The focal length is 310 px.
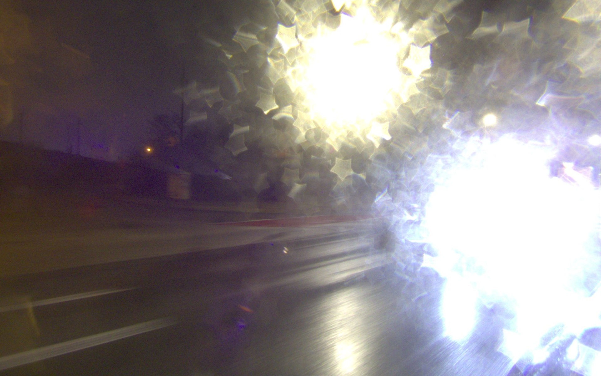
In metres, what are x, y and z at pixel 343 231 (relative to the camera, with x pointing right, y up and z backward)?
(1.64, -1.57, -10.84)

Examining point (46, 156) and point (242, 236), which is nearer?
point (242, 236)

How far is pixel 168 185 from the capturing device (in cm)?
2619

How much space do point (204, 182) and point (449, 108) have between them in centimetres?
2084

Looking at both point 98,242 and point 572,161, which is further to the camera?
point 572,161

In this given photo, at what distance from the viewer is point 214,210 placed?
1892 cm

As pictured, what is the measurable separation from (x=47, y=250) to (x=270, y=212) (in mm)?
12164

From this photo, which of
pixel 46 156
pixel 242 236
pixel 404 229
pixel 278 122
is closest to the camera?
pixel 242 236

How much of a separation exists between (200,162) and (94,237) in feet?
54.1

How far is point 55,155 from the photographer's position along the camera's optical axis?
56115mm

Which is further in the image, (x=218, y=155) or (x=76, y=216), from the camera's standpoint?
(x=218, y=155)

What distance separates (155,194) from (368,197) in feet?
65.9

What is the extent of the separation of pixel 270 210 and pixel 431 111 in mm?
13614

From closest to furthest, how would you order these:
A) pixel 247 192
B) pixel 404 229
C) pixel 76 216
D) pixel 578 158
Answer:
pixel 404 229, pixel 76 216, pixel 247 192, pixel 578 158

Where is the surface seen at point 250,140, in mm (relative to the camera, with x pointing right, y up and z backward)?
(-3629, 3312, -24455)

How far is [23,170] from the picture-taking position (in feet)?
134

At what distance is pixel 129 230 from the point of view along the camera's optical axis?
9964 millimetres

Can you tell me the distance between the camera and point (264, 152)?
23.5 metres

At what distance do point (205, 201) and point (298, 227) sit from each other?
44.1 ft

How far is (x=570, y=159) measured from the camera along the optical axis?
72791 millimetres

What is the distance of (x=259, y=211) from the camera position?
18762 mm

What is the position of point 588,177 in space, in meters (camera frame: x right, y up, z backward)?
(69.21, 1.56, -73.76)

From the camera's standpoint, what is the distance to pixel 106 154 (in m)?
24.9
